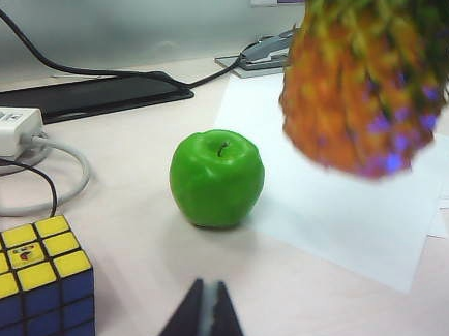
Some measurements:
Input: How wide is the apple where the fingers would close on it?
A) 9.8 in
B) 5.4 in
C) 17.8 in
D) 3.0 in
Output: D
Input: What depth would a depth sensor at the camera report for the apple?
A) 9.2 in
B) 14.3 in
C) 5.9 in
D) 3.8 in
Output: B
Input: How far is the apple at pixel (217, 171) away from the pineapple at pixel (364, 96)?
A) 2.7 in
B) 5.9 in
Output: B
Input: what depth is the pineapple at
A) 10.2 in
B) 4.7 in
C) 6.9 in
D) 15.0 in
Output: A
